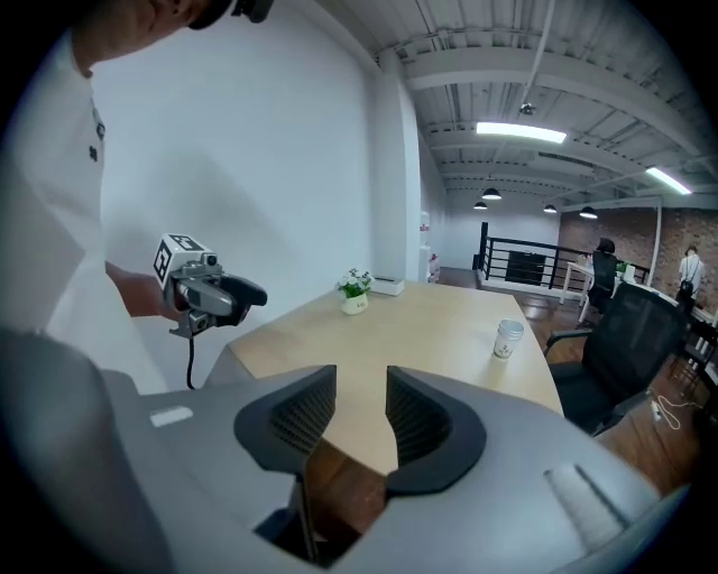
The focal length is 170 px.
The spot at pixel (319, 139) or the cup at (508, 338): which one is farther away from the camera?
the spot at pixel (319, 139)
Quick one: depth of the spot at pixel (350, 201)? Answer in inches.
about 42.9 in
What's the camera depth reading for the spot at pixel (313, 339)? Answer in inches.
about 23.0 in
I'm trying to tell which is farther from the camera, the spot at pixel (370, 406) or the spot at pixel (281, 232).
the spot at pixel (281, 232)
As seen in the photo, which lies farther from the camera: the spot at pixel (347, 231) or the spot at pixel (373, 251)?
the spot at pixel (373, 251)
